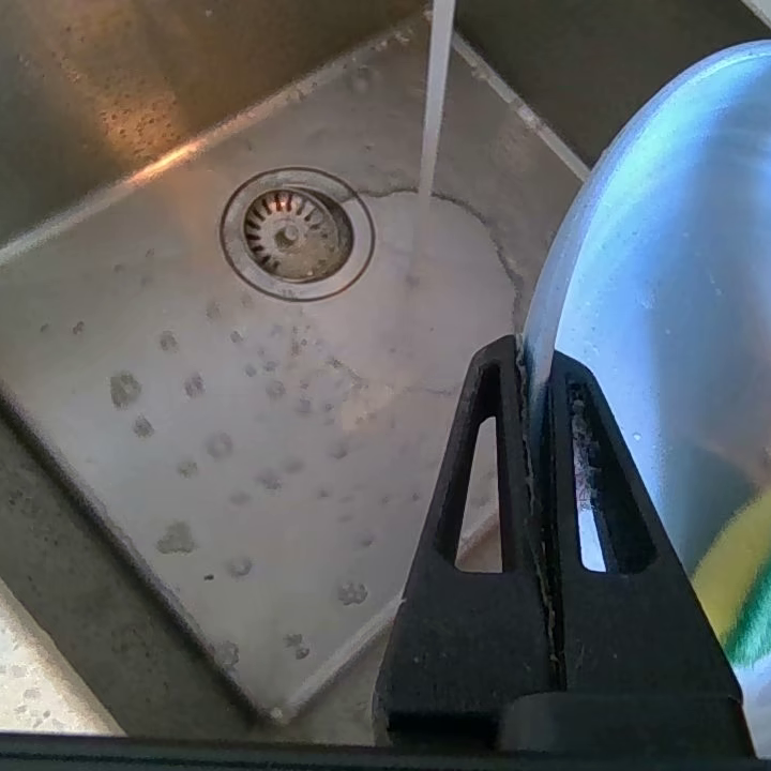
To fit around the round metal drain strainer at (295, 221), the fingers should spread 11 centimeters.
